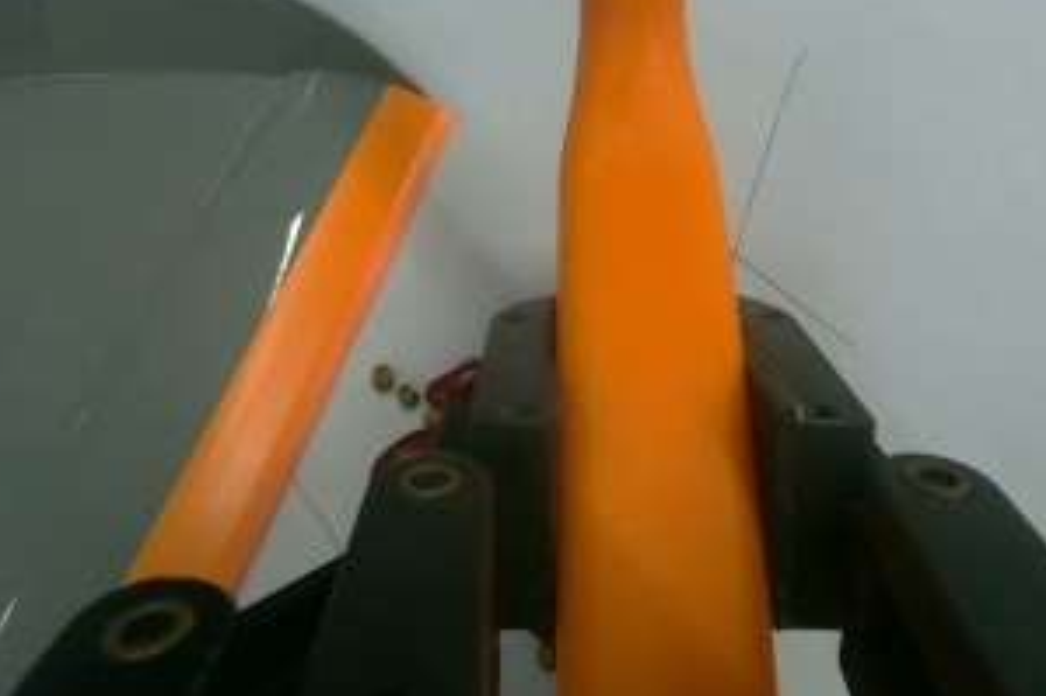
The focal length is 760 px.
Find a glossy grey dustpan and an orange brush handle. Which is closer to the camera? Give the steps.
Glossy grey dustpan: at (103, 106), depth ≈ 17.9 cm
Orange brush handle: at (666, 610), depth ≈ 7.5 cm
Depths: 7.5 < 17.9
Closer: orange brush handle
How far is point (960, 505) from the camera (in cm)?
6.7
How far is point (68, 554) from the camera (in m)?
0.137
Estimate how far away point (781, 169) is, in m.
0.189
